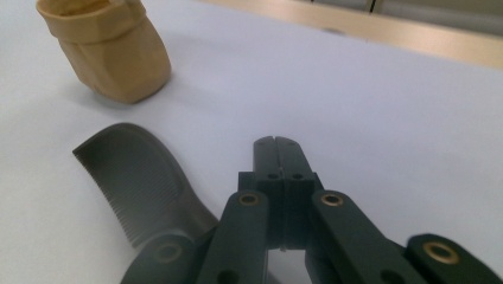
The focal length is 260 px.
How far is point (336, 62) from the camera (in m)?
0.253
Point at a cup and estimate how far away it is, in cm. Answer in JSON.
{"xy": [109, 50], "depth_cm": 19.2}
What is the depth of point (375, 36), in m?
0.313
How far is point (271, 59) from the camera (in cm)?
26.1
